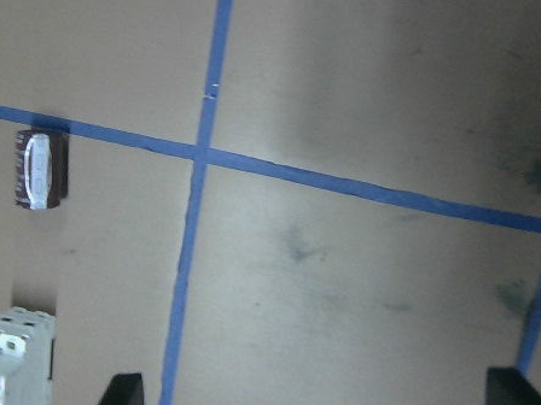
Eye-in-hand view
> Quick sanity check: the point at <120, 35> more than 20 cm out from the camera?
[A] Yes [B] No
A
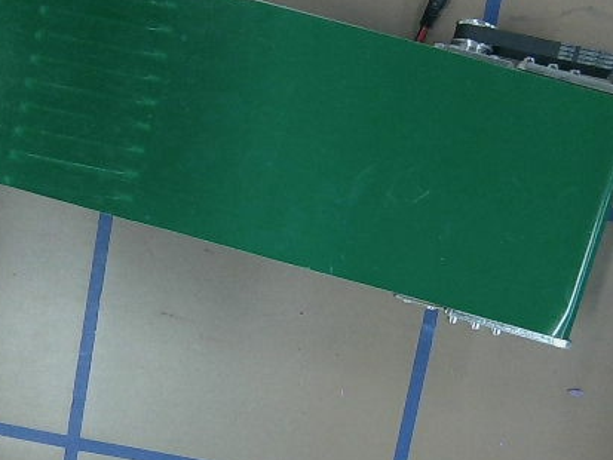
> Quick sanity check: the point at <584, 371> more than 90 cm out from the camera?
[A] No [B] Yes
A
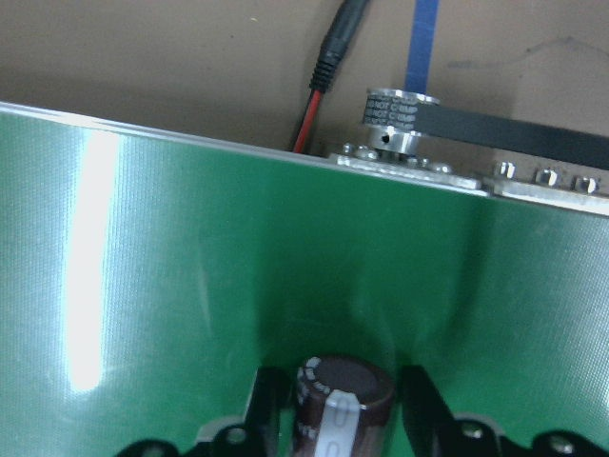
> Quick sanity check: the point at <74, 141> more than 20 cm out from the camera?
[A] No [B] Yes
A
